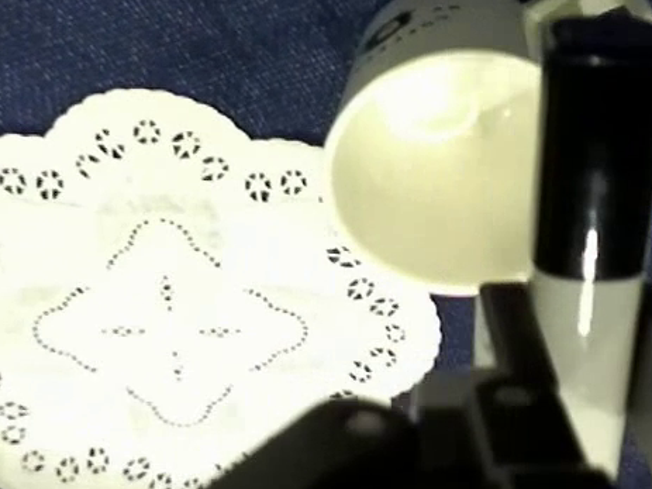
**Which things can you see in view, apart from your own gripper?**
A doily, a white cup, a black-and-white marker-like cylinder, and blue cloth

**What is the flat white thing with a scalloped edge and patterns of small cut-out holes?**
A lace-style doily

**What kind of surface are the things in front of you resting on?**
Dark blue fabric

**At what distance from the camera does pixel [324, 343] appear?**
50.4 centimeters

**At what distance from the camera does the marker at pixel [599, 223] appear?**
15.4 centimeters

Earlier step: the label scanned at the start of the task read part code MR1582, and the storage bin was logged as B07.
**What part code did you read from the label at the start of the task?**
MR1582

**I'd like the distance from the camera to pixel [27, 200].**
46.2 centimeters

